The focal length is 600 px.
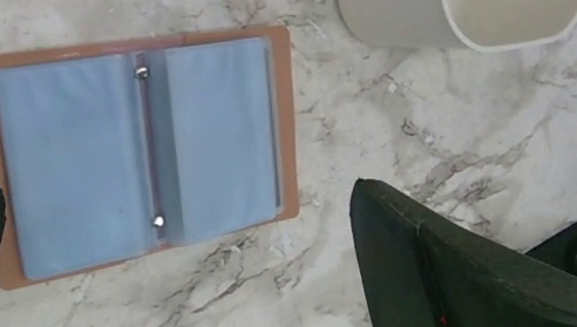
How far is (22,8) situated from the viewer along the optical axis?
0.789ft

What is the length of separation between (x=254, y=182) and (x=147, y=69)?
3.18 inches

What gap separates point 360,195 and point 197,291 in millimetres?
184

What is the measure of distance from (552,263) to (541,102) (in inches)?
4.80

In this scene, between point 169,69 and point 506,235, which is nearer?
point 169,69

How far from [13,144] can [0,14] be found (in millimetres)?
56

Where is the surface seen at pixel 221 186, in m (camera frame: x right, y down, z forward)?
(-0.033, 0.011, 0.294)

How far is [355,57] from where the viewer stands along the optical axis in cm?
34.4

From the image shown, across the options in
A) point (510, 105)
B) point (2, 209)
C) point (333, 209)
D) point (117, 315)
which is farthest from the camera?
point (510, 105)

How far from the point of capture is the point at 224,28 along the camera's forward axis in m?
0.295

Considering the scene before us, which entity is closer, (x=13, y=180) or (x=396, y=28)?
(x=13, y=180)

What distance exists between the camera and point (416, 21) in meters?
0.282

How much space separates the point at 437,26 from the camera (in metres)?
0.275

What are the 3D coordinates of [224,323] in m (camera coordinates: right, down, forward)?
(-0.035, 0.086, 0.325)

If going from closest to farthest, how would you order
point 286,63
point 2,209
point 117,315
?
point 2,209, point 117,315, point 286,63

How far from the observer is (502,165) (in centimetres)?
42.8

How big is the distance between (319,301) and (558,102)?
0.233 m

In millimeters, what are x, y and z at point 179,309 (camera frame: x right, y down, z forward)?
(-57, 75, 309)

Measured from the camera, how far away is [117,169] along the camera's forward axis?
265mm

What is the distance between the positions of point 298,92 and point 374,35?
1.96 inches

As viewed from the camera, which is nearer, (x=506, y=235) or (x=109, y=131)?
(x=109, y=131)

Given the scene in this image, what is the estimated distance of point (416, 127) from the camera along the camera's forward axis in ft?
1.243

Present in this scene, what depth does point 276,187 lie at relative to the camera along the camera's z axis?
1.044ft
